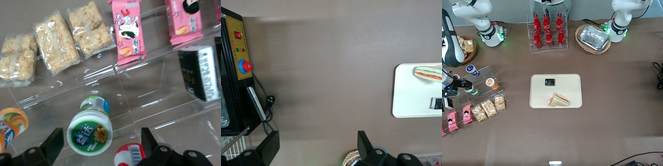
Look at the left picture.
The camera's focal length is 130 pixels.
Need depth of the green gum at (90, 131) from the camera.
15.6 centimetres
How wide is the green gum at (90, 131), so I know how far to open the claw?
5.2 centimetres
